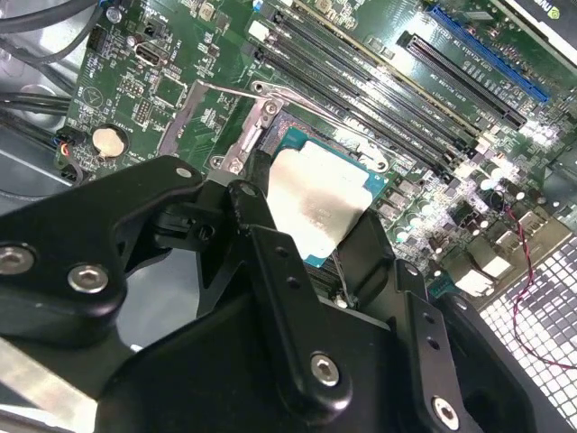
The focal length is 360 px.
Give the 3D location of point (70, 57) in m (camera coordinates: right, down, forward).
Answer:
(-0.136, -0.099, 0.222)

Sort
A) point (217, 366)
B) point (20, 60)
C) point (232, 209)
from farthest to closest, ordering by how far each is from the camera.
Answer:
point (20, 60) → point (232, 209) → point (217, 366)

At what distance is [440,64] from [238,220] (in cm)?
17.6

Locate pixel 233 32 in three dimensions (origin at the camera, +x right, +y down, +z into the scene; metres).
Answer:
(-0.031, -0.104, 0.201)

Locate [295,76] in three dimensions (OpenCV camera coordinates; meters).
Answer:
(0.005, -0.082, 0.211)

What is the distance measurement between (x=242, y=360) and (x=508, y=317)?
235 millimetres

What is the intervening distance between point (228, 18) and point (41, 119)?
15.2 cm

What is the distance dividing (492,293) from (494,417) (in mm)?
192

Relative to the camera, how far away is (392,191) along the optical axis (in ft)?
0.809

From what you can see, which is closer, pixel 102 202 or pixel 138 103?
pixel 102 202

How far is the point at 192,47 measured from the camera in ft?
0.675

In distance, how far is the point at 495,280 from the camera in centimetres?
25.5

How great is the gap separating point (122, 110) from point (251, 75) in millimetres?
86

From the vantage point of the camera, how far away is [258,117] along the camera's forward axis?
0.217 m

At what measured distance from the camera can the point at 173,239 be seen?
0.332 ft

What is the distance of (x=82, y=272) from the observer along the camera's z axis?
61 millimetres

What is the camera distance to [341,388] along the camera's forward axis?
0.199 feet

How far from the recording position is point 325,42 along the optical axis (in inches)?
7.93

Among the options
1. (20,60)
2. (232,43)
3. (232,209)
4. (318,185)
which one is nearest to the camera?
(232,209)

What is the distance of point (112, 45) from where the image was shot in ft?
0.675

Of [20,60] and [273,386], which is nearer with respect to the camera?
[273,386]

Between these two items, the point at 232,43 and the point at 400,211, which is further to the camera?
the point at 400,211

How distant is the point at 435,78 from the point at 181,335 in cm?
20.9
